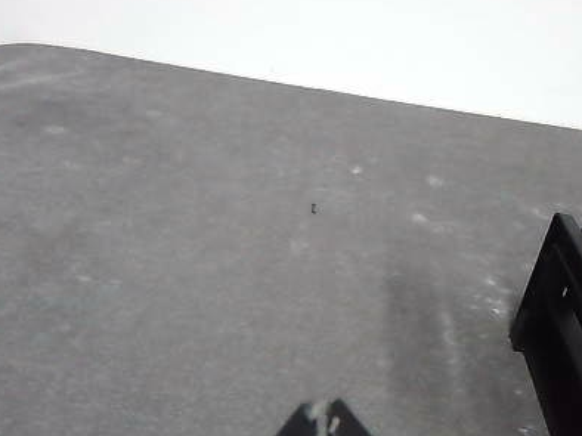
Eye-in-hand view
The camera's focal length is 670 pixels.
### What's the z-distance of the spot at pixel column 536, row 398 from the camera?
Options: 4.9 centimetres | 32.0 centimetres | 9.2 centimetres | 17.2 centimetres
32.0 centimetres

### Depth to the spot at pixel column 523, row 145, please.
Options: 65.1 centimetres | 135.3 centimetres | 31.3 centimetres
65.1 centimetres

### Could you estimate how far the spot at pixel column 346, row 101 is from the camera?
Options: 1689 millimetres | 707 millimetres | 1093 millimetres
707 millimetres

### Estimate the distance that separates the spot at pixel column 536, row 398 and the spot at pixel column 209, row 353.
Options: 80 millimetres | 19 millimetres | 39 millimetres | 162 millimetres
162 millimetres

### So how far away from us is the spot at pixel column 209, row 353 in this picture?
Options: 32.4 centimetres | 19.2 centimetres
32.4 centimetres

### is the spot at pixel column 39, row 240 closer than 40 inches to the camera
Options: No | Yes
Yes

